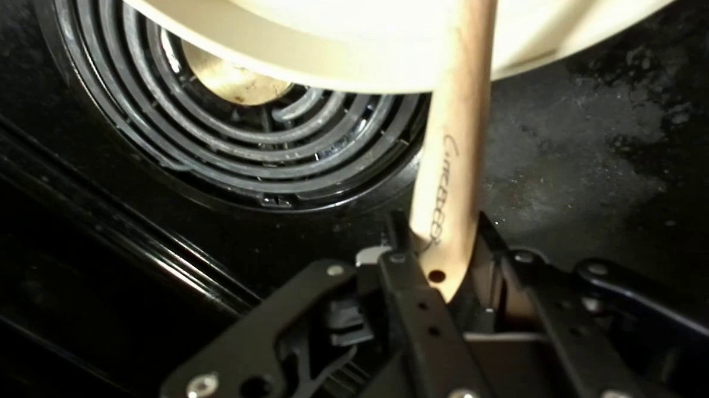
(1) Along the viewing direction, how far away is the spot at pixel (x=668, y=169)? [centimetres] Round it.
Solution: 24
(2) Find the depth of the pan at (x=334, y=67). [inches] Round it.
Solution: 7
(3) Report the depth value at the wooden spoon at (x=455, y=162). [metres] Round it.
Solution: 0.14
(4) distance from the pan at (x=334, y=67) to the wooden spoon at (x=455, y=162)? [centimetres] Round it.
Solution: 6
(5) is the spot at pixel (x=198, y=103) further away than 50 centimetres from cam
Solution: no
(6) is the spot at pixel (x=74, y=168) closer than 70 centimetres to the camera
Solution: yes
